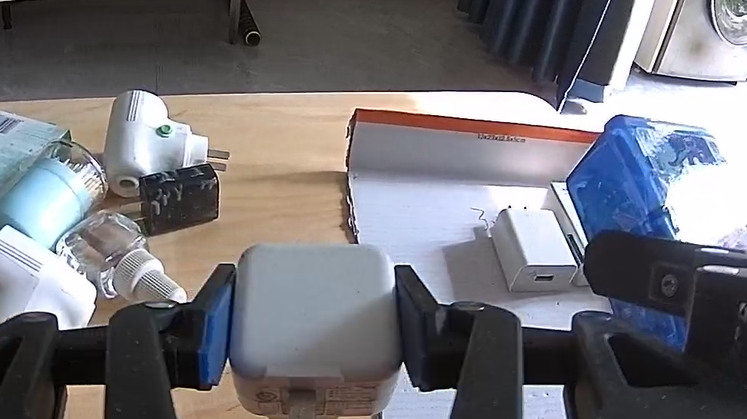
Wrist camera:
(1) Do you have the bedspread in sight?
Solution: no
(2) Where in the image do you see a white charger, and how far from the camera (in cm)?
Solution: (530,250), 31.1 centimeters
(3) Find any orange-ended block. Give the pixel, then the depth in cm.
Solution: This photo doesn't show any orange-ended block.
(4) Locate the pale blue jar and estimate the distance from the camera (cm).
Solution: (50,196), 28.4 centimeters
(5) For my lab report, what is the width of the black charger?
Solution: roughly 4.6 centimeters
